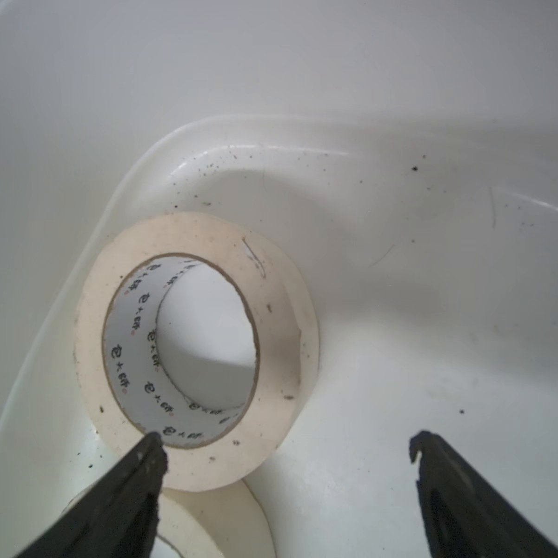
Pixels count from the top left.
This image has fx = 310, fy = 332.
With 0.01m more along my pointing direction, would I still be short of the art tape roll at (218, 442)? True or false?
True

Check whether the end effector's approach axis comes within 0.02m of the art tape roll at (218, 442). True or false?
False

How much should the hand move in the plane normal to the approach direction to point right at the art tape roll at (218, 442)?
0.032m left, then 0.030m down

